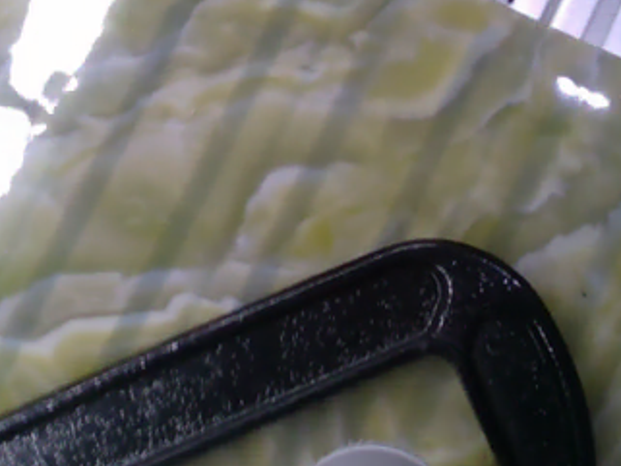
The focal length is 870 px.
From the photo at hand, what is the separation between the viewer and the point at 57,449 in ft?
1.123

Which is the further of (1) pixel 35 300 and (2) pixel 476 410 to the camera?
(1) pixel 35 300

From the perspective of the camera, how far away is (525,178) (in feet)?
1.117

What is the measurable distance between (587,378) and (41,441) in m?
0.210

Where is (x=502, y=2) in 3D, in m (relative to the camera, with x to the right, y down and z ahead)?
(0.078, -0.093, 0.350)

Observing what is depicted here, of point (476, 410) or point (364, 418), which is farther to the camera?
point (364, 418)

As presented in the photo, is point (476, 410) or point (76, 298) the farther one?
point (76, 298)

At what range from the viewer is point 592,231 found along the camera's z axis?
33.4 centimetres

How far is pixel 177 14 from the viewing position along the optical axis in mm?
369

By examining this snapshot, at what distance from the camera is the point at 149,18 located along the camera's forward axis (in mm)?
371

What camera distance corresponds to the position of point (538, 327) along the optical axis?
0.319m

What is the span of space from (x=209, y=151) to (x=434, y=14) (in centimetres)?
10.7

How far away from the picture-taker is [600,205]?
1.099ft

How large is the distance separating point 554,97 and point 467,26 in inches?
1.80

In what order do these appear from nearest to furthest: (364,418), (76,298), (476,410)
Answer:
(476,410) → (364,418) → (76,298)

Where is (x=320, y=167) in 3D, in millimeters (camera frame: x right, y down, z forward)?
(4, -27, 353)

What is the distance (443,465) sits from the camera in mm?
333

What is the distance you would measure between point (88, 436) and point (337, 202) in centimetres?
13.1

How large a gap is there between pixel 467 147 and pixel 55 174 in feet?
0.552

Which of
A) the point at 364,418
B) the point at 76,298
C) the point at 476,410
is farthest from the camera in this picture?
the point at 76,298

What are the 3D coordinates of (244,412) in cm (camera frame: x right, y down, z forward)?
(-2.5, 6.8, 33.4)

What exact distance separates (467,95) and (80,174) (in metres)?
0.161

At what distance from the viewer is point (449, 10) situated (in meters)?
0.353
